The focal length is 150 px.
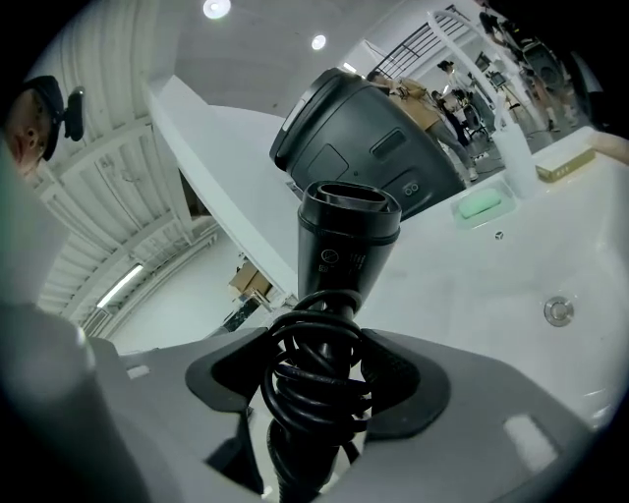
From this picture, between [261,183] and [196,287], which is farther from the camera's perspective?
[196,287]

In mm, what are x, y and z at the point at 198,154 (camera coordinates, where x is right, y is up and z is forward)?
(-440, 377, 413)

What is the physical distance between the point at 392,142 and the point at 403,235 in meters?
0.31

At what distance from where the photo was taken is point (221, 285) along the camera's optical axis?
327.3 cm

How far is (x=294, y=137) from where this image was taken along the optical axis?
494mm

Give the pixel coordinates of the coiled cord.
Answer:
(313, 369)

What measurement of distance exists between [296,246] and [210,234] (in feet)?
12.10

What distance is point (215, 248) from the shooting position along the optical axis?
3.55 metres

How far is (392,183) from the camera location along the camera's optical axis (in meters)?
0.44

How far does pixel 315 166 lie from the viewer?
0.54 meters

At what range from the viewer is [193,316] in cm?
269.3

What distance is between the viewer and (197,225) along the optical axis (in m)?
2.58

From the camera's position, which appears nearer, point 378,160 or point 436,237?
point 436,237

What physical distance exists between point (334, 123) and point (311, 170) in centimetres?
20.2

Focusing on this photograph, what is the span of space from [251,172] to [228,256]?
376.0 cm

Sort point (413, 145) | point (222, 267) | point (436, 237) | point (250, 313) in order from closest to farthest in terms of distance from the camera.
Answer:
point (436, 237), point (413, 145), point (250, 313), point (222, 267)

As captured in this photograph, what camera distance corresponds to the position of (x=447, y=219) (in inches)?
9.97

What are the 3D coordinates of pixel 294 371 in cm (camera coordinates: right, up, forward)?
(-1.3, -7.8, 8.3)
